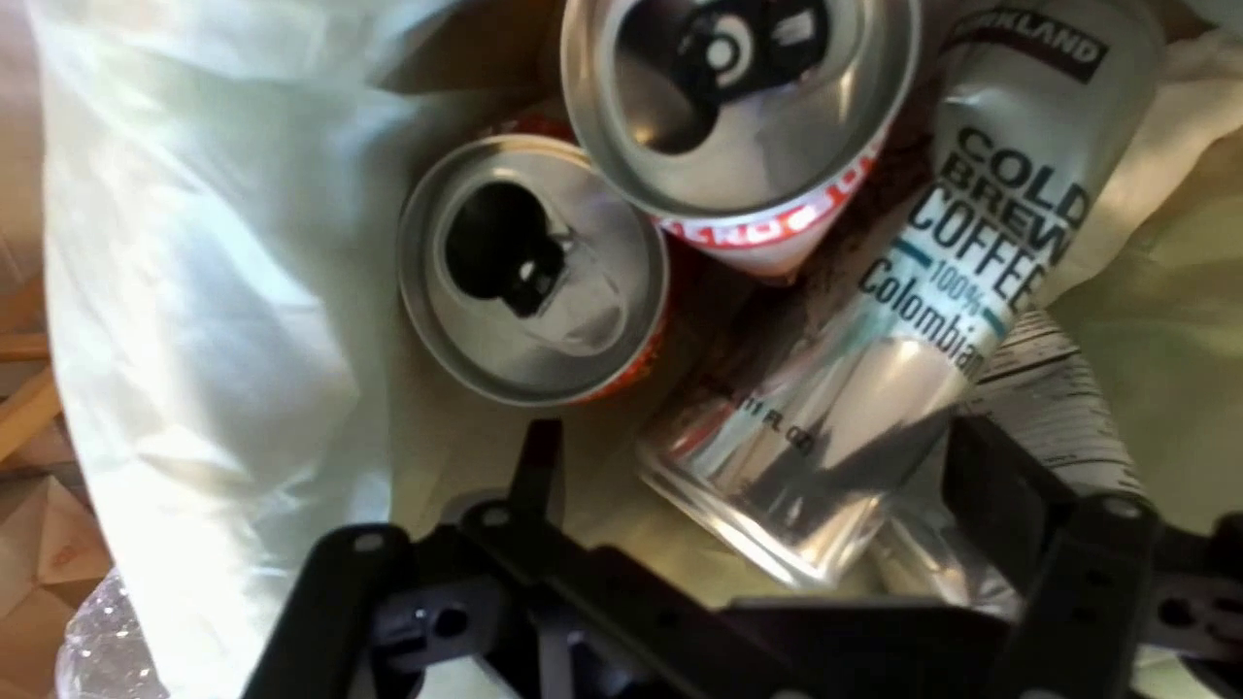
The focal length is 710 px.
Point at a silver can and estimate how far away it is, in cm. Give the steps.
Location: (532, 258)
Endpoints: (534, 136), (534, 405)
Apparent size = 405 - 136 = 269 px
Actual size ~ 5.4 cm
Distance = focal length * actual size / apparent size = 710 * 5.4 / 269 = 14.3 cm
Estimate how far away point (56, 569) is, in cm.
96.1
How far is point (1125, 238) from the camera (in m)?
0.241
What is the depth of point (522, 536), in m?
0.109
